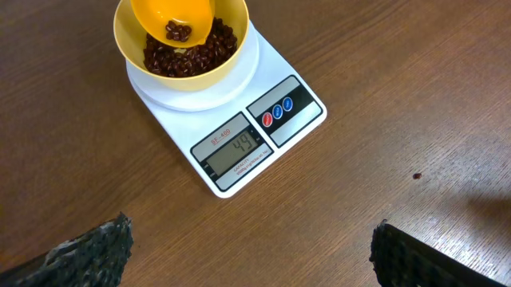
[request] What's the minimum gripper opening that fits around the display?
[reply] About 2.0 centimetres
[request] Which is nearer to us in this shot, the scoop or the display?
[reply] The scoop
[request] Need depth of the scale from the camera.
[reply] About 27.2 centimetres
[request] If you measured the display with a tape, what would you get along its longest side?
[reply] About 5.2 centimetres
